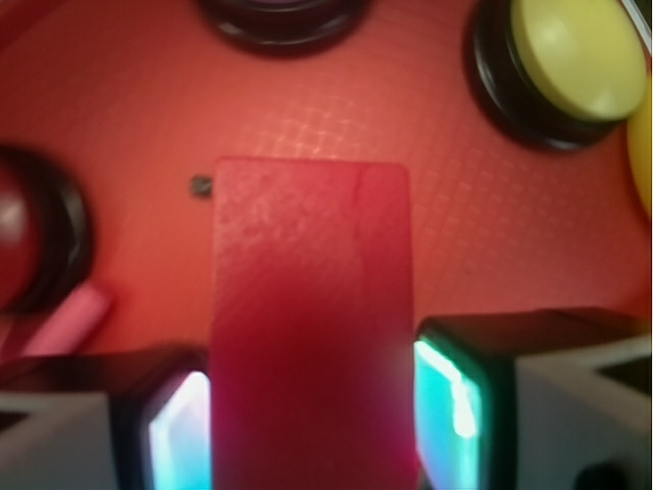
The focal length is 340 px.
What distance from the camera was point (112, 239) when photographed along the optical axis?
15.2cm

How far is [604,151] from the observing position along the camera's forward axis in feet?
0.501

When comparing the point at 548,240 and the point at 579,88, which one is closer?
the point at 579,88

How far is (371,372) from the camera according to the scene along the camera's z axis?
7.0 cm

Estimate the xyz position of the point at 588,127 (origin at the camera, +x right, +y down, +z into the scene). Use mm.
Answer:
(118, -52, 132)

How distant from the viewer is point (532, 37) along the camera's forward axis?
0.118 metres

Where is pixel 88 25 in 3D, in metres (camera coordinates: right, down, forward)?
(-0.103, -0.104, 0.142)

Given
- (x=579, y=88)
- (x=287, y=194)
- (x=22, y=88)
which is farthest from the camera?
(x=22, y=88)

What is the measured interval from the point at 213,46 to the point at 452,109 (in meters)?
0.111

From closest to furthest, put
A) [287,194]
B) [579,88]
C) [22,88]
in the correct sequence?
[287,194] < [579,88] < [22,88]

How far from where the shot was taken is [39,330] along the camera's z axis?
0.498 feet

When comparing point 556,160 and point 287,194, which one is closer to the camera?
point 287,194

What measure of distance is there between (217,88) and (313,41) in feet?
0.151

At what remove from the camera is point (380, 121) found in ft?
0.489

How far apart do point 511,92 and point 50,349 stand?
0.234 meters

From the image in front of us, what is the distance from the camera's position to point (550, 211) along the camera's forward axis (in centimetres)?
15.5

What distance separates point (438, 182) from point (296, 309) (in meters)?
0.112

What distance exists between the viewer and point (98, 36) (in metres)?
0.143

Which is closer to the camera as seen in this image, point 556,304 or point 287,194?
point 287,194

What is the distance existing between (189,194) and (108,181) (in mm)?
38

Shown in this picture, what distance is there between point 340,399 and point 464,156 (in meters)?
0.128

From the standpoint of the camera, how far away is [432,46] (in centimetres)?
14.6

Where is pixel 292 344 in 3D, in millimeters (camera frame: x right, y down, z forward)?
(-4, 19, 69)
